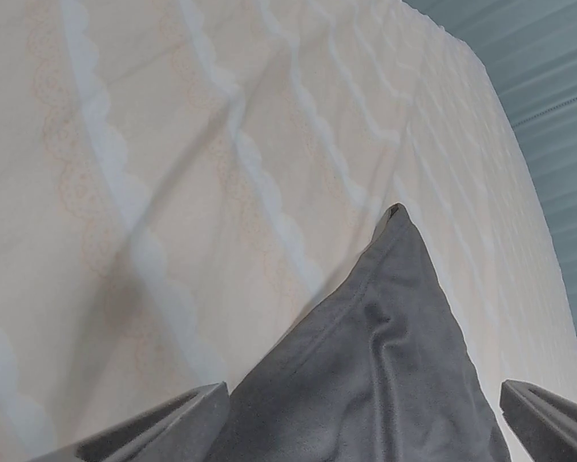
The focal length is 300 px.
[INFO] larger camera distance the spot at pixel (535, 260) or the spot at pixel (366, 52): The spot at pixel (535, 260)
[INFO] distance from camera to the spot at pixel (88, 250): 113 mm
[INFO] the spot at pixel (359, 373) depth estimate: 167 mm
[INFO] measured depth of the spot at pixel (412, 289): 211 mm
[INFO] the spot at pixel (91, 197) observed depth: 119 mm
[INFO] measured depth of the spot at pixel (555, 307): 644 mm
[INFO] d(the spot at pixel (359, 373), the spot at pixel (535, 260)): 702 mm
